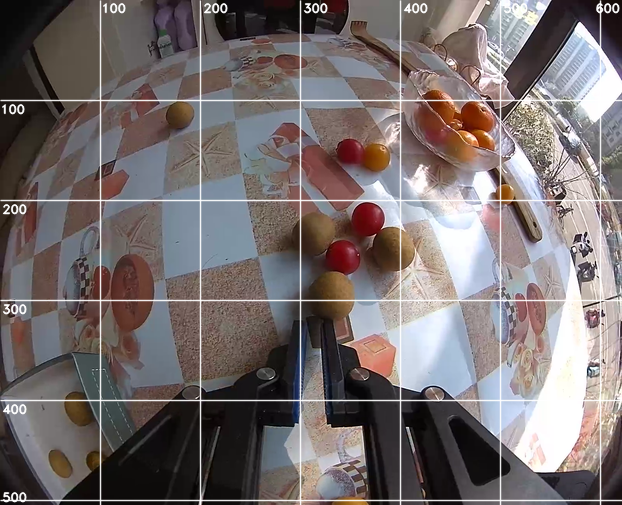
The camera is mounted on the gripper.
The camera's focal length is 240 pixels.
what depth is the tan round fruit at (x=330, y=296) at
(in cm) 11.9cm
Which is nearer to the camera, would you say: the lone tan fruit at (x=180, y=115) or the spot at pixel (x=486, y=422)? The spot at pixel (x=486, y=422)
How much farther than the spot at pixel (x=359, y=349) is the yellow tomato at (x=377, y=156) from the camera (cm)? 2.7cm
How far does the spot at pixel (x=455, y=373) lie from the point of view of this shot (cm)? 13.4cm
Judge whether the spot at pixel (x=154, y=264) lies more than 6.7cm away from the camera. Yes
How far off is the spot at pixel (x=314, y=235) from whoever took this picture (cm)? 13.0cm
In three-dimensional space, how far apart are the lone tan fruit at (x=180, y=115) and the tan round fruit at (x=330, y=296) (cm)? 19.4cm
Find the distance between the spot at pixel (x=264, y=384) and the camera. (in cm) 6.9cm
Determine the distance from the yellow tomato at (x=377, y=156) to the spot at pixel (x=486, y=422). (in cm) 22.9cm
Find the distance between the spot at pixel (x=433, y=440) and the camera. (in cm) 4.4cm
